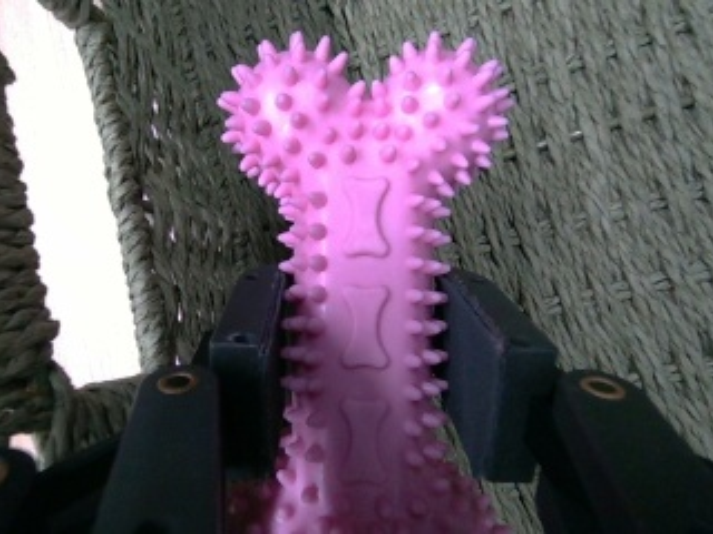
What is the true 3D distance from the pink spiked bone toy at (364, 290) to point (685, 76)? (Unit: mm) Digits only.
140
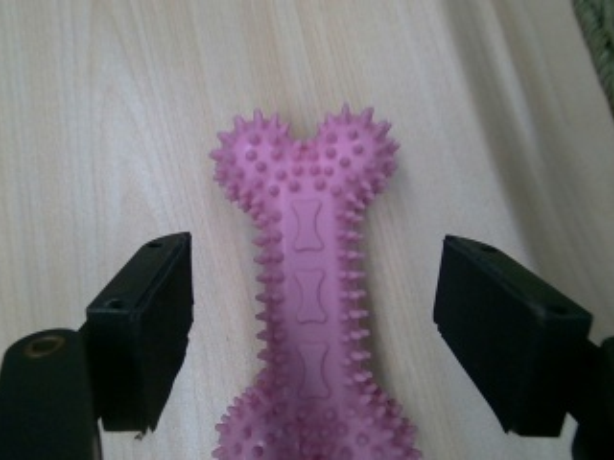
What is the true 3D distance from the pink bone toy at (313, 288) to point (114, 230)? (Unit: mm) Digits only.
83
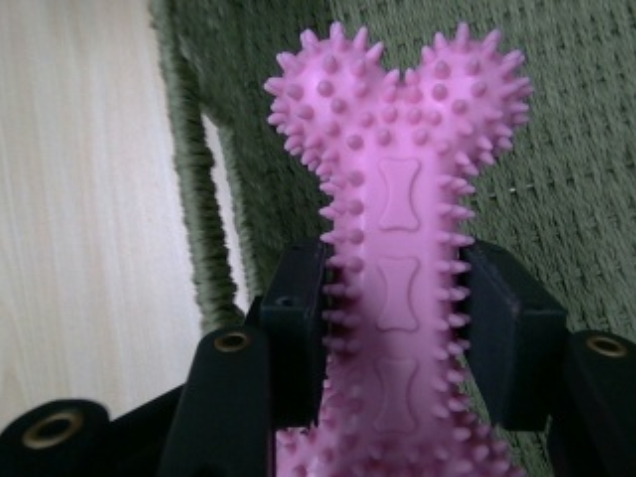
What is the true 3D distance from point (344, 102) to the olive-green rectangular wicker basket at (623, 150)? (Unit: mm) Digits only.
212
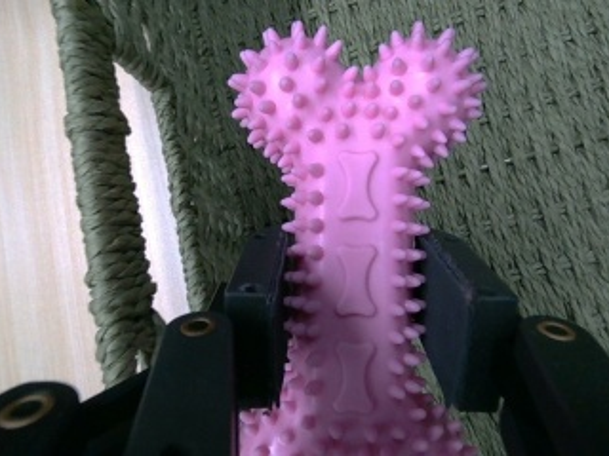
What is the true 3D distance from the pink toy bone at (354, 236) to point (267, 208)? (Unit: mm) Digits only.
131
